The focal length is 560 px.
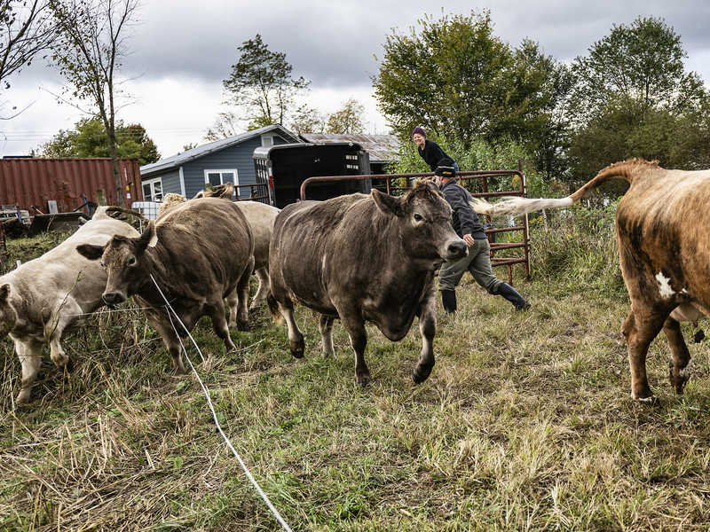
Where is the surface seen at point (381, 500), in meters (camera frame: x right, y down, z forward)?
(0.13, 1.15, 2.72)

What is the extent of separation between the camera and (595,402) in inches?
143

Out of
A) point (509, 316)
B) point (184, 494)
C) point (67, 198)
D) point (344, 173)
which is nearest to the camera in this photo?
point (184, 494)

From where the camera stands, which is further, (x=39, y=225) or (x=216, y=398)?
(x=39, y=225)

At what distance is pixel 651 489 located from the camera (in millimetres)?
2624

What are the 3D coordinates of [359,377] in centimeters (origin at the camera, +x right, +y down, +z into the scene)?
(4, 91, 456)

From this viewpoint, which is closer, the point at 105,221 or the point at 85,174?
the point at 105,221

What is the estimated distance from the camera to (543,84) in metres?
28.5

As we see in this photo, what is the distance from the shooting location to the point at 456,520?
2.44 m

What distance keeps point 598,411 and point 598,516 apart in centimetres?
125

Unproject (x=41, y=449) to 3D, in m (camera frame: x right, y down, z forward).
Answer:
(-2.27, 1.33, 3.97)

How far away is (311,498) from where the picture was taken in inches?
109

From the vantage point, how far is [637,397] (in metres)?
3.53

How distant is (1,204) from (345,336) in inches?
733

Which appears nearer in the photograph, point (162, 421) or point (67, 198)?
point (162, 421)

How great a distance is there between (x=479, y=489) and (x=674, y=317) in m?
1.75

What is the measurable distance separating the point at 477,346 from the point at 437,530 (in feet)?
9.87

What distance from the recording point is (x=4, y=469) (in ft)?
11.9

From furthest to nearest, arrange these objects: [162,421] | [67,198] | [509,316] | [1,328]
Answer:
[67,198], [509,316], [1,328], [162,421]

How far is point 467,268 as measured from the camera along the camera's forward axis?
6.76 meters

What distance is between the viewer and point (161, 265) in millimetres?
5617

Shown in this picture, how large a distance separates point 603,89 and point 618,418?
44657 millimetres

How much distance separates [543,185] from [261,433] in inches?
822
